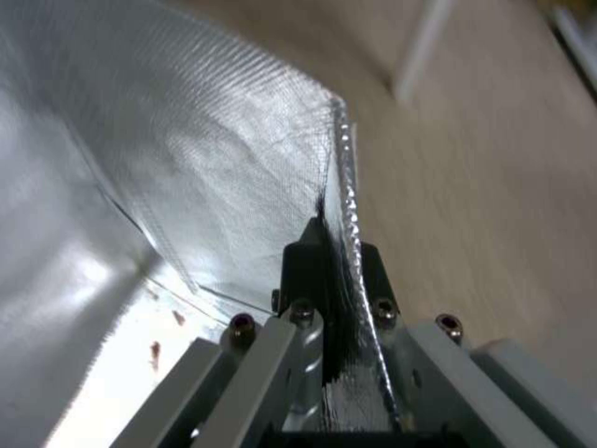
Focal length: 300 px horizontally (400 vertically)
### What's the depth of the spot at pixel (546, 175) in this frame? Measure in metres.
0.63 m.

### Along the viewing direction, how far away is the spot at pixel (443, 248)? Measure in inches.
19 in.

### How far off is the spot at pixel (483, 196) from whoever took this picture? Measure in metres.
0.55 m.

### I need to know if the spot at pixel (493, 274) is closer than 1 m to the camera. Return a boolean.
True

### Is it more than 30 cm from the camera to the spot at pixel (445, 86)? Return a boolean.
True

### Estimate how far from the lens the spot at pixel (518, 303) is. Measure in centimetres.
46 cm.

